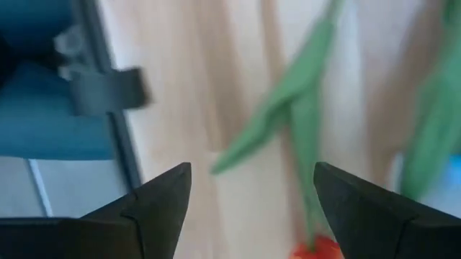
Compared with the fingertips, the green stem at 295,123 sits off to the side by 2 cm right.
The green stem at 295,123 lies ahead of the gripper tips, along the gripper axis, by 2 cm.
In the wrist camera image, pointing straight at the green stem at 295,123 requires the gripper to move up.
